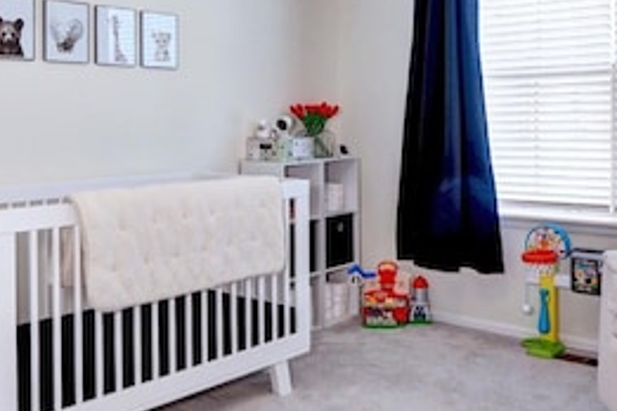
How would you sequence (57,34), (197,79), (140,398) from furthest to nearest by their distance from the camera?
(197,79)
(57,34)
(140,398)

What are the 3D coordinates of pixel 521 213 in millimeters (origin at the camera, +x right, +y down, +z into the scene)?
(1042, 32, 3570)

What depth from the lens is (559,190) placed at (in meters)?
3.50

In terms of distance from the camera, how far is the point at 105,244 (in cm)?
228

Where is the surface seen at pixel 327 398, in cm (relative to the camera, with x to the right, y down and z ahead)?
(8, 71, 289)

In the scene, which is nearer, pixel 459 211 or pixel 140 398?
pixel 140 398

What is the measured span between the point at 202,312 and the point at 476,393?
43.0 inches

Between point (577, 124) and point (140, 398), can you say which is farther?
point (577, 124)

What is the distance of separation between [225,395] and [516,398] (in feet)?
3.62

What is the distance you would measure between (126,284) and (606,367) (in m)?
1.61

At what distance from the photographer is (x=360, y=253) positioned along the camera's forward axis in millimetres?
4172

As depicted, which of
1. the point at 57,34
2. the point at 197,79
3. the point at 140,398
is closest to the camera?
the point at 140,398

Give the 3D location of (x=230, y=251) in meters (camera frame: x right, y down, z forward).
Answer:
(-0.27, 0.15, 2.65)

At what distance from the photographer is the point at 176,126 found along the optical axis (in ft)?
11.3

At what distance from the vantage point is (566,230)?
11.1ft

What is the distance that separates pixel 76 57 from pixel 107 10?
250 mm

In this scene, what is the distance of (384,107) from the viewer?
3.97m

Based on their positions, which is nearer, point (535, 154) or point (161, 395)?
point (161, 395)

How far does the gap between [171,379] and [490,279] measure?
1790 mm

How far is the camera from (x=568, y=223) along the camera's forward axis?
11.1 ft

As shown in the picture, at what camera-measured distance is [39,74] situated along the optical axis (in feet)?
9.55

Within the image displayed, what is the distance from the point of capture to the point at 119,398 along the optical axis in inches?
94.2

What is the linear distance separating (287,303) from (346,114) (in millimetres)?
1530
